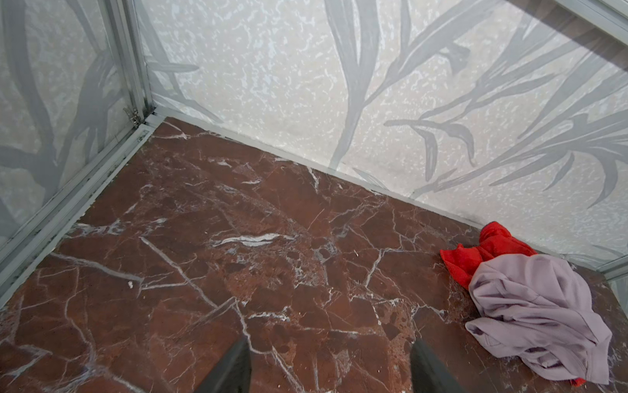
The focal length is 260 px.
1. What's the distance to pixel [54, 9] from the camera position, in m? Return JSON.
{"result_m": 0.357}
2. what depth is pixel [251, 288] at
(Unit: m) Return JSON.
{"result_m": 0.377}
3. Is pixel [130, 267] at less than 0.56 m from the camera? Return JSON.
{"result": true}
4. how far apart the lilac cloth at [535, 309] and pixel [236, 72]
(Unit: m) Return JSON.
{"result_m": 0.601}
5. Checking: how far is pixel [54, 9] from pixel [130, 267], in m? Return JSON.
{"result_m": 0.313}
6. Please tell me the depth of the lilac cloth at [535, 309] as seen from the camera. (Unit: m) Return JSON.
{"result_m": 0.359}
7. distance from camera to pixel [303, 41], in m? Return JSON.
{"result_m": 0.426}
